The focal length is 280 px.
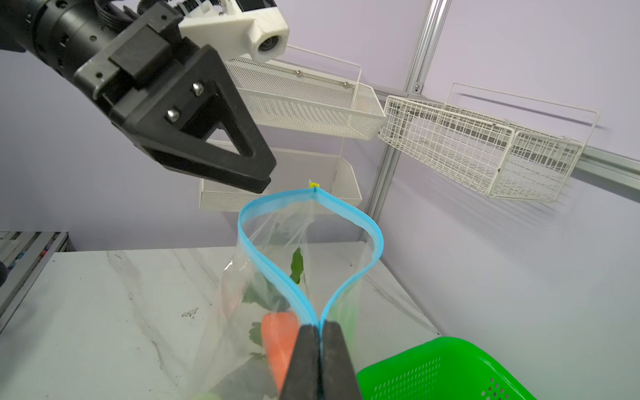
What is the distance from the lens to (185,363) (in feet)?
1.378

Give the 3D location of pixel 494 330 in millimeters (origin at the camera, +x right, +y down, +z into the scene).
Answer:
(311, 216, 523)

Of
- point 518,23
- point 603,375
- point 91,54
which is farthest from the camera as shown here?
point 518,23

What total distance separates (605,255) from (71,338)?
74.7cm

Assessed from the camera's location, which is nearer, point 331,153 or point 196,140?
point 196,140

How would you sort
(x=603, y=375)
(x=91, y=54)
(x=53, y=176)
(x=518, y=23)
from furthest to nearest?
(x=53, y=176), (x=518, y=23), (x=603, y=375), (x=91, y=54)

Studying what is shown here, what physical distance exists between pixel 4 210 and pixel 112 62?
0.631 meters

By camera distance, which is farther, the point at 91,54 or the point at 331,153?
the point at 331,153

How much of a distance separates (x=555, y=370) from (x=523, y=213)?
219 mm

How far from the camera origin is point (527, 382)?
474 mm

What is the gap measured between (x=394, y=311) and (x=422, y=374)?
0.203 meters

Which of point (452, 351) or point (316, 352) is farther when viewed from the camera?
point (452, 351)

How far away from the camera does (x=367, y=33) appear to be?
2.002 feet

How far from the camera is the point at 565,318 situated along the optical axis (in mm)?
430

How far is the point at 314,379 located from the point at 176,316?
0.492 meters

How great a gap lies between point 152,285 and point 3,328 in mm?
183

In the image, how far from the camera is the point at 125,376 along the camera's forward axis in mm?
387

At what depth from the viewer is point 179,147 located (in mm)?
152

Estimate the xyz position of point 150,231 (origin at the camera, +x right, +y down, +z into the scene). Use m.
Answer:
(-0.384, 0.064, 0.638)

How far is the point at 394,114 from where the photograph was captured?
20.65 inches

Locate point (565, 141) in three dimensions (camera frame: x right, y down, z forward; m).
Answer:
(0.348, -0.079, 0.397)

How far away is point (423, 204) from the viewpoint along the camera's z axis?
68.8cm

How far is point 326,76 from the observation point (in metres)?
0.594
